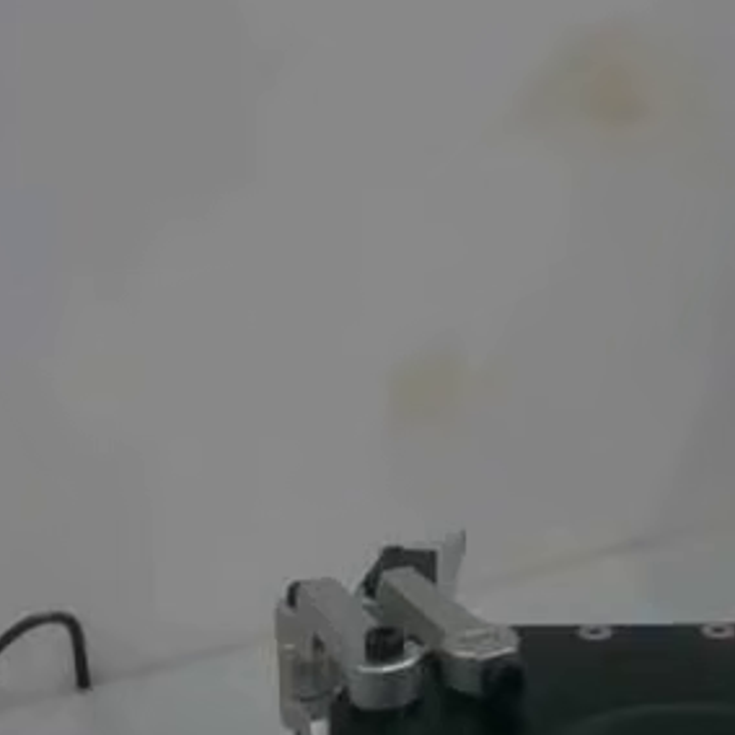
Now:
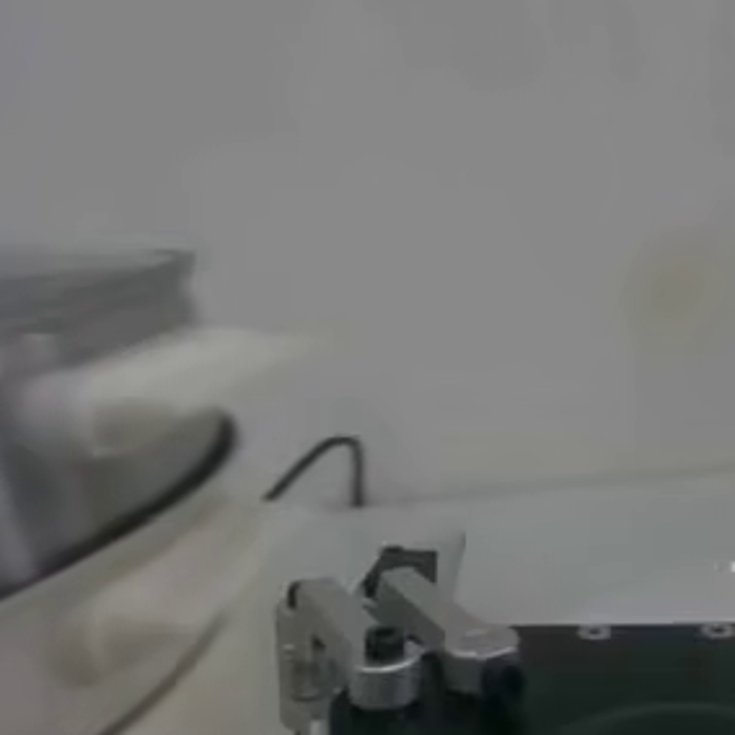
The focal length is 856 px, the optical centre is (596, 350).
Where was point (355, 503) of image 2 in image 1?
[81, 684]
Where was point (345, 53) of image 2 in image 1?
[16, 186]
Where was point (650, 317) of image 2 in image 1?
[393, 433]
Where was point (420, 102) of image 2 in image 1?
[108, 231]
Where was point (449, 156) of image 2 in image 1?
[147, 287]
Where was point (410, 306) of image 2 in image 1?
[120, 454]
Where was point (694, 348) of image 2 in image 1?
[445, 460]
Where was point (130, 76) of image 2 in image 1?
out of view
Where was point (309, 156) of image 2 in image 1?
out of view
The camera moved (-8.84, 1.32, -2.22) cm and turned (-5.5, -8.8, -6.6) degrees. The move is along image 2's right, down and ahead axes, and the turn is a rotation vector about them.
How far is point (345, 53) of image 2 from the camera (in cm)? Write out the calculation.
In image 1: (16, 186)
Lens distortion: too large to triangulate
Depth by eye: about 58.1 cm
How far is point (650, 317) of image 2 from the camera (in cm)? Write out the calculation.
In image 1: (393, 433)
Lens distortion: small
Without the rotation = (393, 433) rotated by (5.5, 8.8, 6.6) degrees = (525, 334)
Parallax in x = 525 - 650 = -125 px
Pixels from centre = 525 - 596 = -71 px
Depth = (focal length * move right - pixels from centre * move ahead) / parallax = (856 * (-8.84) - (-71) * (-2.22)) / (-125) = (-7567.04 - 157.62) / (-125) = -7724.66 / (-125) = 61.8 cm
